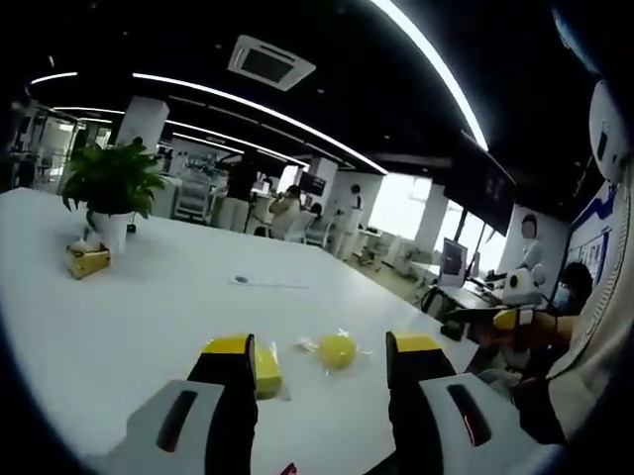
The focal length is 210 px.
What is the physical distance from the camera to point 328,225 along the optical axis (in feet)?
11.81

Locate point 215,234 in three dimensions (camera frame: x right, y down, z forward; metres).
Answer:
(-0.540, -0.018, 0.974)

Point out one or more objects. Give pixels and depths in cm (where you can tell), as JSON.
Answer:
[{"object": "white table", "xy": [119, 307]}, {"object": "square block", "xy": [265, 370], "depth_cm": 26.7}, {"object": "potted plant", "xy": [112, 193]}, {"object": "round block", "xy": [337, 349], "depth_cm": 37.9}]

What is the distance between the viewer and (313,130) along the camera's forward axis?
4254mm

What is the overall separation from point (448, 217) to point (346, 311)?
15.899ft

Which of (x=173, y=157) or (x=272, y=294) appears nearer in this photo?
(x=272, y=294)

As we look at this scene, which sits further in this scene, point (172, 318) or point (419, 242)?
point (419, 242)

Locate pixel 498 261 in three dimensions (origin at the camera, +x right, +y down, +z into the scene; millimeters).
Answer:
(3781, 516, 3264)

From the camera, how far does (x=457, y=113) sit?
2.08 m

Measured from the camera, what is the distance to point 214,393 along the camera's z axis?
51mm

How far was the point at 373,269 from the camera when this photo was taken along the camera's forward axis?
4.77 metres

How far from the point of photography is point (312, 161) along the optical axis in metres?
6.19

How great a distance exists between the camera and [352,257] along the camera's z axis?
5.17 meters

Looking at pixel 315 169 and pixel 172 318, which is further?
pixel 315 169

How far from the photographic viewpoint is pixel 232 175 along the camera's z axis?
2.65 meters

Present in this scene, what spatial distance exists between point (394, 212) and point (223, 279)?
5.50m

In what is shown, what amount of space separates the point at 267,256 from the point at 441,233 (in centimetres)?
471.0

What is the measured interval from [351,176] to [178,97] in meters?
5.71
